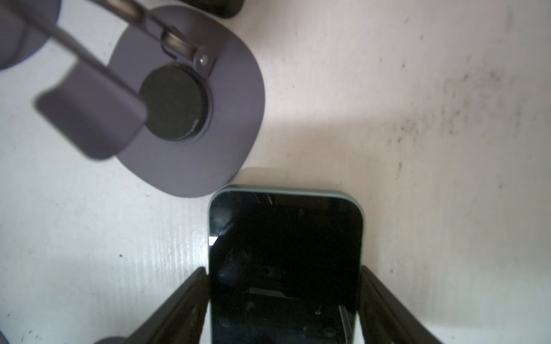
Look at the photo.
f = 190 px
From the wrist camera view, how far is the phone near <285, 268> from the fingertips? 0.2 inches
